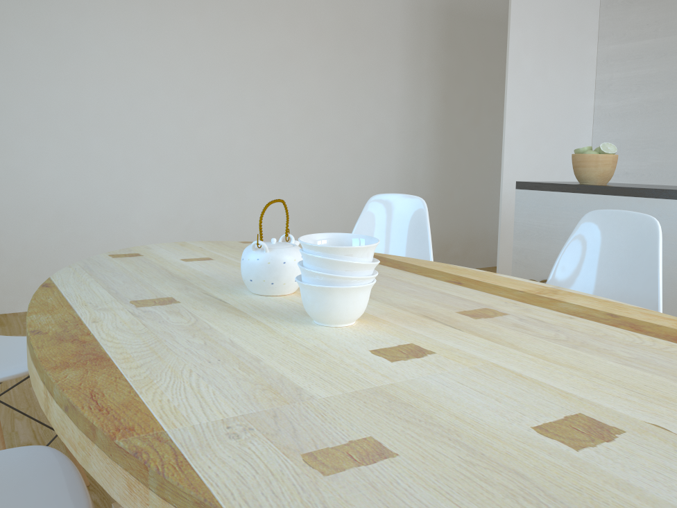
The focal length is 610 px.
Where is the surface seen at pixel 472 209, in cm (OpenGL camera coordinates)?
(132, 44, -601)

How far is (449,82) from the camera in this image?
5639mm

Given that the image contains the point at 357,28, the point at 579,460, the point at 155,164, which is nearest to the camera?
the point at 579,460

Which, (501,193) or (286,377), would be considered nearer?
(286,377)

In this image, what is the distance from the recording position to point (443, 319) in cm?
120

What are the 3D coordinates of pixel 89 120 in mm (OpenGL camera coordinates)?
(-1669, 893, -4060)

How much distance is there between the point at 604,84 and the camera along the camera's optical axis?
4604 mm

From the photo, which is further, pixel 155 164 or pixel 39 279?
pixel 155 164

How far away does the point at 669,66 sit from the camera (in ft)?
13.7

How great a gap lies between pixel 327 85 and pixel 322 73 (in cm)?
10

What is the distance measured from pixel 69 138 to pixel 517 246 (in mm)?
2923

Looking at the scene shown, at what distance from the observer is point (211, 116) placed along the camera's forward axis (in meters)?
4.50

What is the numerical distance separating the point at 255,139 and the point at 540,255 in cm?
252

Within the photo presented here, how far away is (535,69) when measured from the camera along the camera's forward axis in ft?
14.1

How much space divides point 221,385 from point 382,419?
23 centimetres

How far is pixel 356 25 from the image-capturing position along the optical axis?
503 centimetres

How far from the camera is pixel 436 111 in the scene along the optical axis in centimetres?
561

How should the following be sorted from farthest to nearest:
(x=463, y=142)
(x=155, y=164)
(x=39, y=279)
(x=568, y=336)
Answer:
(x=463, y=142)
(x=155, y=164)
(x=39, y=279)
(x=568, y=336)

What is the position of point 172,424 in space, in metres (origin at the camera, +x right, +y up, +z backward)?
(-0.19, -0.19, -0.71)

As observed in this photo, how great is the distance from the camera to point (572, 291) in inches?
59.3

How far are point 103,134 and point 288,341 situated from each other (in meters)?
3.57

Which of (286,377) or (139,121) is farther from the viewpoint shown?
(139,121)

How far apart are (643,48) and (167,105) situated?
11.3 feet
